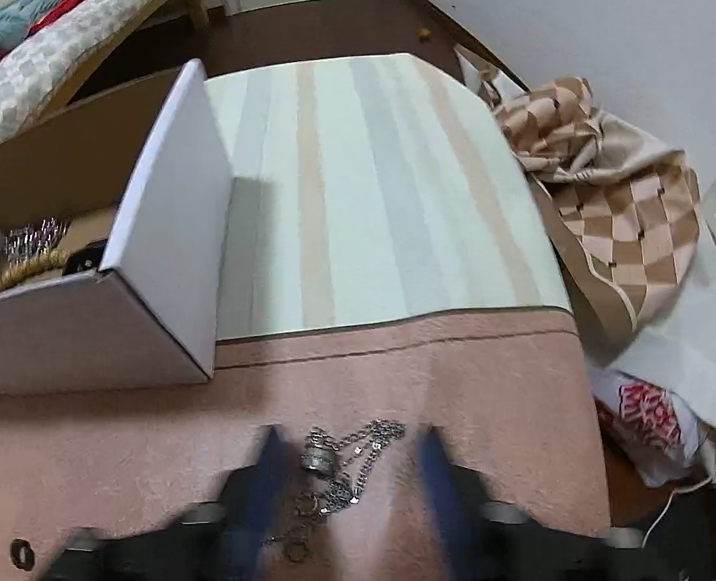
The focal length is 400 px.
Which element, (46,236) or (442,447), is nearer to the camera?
(442,447)

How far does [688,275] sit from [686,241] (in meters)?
0.081

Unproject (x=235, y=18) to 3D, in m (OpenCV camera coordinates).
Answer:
(-0.606, -1.411, 1.650)

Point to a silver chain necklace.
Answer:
[348,469]

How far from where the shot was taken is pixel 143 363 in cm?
11.5

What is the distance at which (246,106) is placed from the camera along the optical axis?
0.779 feet

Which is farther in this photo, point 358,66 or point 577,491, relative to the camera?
point 358,66

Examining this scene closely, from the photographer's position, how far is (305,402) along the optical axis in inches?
5.05

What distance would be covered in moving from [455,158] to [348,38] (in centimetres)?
147.2

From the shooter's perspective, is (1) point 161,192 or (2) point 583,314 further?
(2) point 583,314

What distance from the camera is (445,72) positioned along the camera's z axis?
3.772 ft

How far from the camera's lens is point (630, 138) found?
0.509 m

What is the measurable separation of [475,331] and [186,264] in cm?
10.3

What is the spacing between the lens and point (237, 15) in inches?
66.41

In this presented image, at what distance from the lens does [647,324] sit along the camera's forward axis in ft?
1.404

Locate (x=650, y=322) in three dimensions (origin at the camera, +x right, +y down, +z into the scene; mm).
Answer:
(387, 30, 429)

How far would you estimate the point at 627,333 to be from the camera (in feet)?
1.359

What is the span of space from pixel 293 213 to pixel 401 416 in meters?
0.100

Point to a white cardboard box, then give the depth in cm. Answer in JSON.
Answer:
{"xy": [48, 309], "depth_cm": 8.4}
